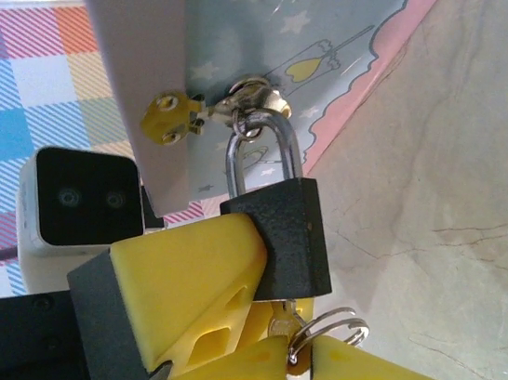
Which object has the larger distance to the gripper's fingertips, the padlock at (284,236) or the pale blue tin at (307,40)? pale blue tin
Up or down: where is the key at (281,320) in the image relative to the padlock at (284,236)? down
